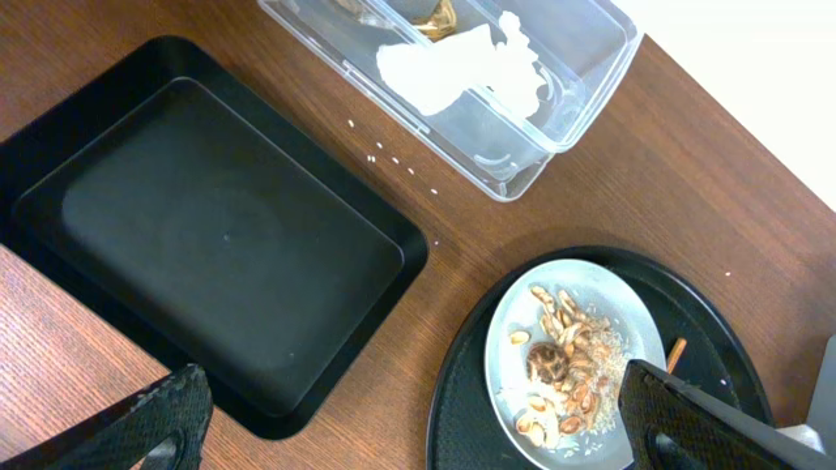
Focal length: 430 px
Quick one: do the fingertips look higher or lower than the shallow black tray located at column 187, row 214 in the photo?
lower
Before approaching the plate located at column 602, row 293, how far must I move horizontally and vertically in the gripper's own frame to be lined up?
right by 17.6 centimetres, then down by 15.5 centimetres
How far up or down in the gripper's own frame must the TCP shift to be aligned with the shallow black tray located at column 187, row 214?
down by 5.8 centimetres
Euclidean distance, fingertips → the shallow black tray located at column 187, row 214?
30.0 centimetres
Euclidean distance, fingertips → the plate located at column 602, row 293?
35.7 centimetres
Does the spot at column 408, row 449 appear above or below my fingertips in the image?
below
